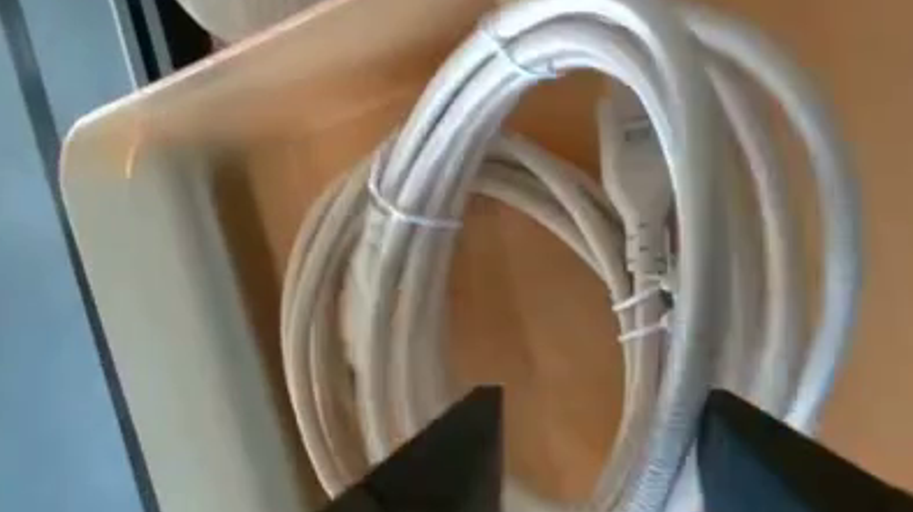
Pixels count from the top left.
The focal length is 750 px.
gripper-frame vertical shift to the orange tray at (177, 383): 5.2 cm down
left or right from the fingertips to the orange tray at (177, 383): left
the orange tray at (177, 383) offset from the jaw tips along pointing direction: 12.3 cm
